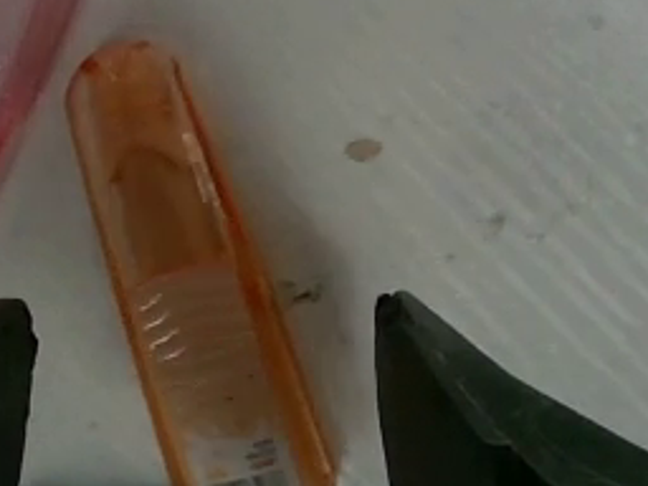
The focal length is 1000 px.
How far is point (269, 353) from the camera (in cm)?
15.9
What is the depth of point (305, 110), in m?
0.162
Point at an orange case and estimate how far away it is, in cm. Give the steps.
Position in the image: (188, 287)
Edges: (120, 313), (266, 270)
Apparent span = √((266 − 120)² + (313 − 270)²) = 152 px
Actual span ≈ 2.4 cm
Distance = focal length × actual span ÷ apparent span = 1000 × 2.4 ÷ 152 = 15.8 cm
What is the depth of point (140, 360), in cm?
16.2
